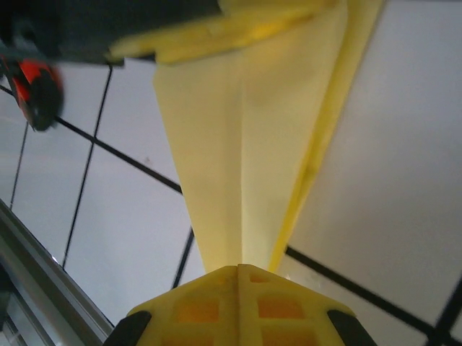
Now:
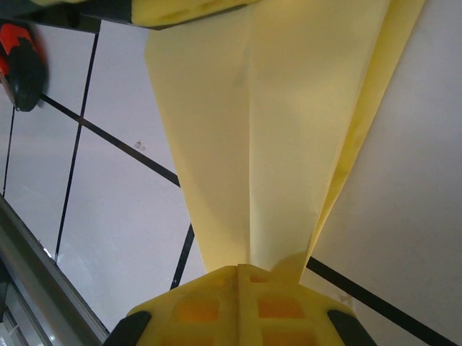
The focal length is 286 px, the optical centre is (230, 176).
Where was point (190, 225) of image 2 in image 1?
[191, 228]
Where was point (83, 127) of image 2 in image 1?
[95, 145]
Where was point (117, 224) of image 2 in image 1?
[125, 229]
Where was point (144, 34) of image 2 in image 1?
[153, 71]
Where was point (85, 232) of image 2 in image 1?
[94, 238]
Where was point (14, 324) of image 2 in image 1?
[15, 332]
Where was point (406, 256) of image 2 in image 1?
[356, 240]
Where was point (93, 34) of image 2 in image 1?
[108, 70]
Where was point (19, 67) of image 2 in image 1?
[39, 94]
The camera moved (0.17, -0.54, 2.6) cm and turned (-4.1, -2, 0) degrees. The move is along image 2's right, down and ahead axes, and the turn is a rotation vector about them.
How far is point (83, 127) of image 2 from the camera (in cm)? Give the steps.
In image 1: (95, 145)
Lens distortion: small
Corrected for the turn = (95, 145) rotated by (4.1, 2, 0) degrees = (106, 125)
Parallax in x = 106 - 83 = 23 px
Pixels from centre = 106 - 230 = -124 px
Depth = (focal length × move right - pixels from centre × move ahead) / parallax = (286 × 0.17 - (-124) × 2.6) / 23 = (48.62 - (-322.4)) / 23 = 371.02 / 23 = 16.1 cm
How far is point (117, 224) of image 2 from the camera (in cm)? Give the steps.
In image 1: (125, 229)
Lens distortion: small
Corrected for the turn = (125, 229) rotated by (4.1, 2, 0) degrees = (137, 208)
Parallax in x = 137 - 117 = 20 px
Pixels from centre = 137 - 230 = -93 px
Depth = (focal length × move right - pixels from centre × move ahead) / parallax = (286 × 0.17 - (-93) × 2.6) / 20 = (48.62 - (-241.8)) / 20 = 290.42 / 20 = 14.5 cm
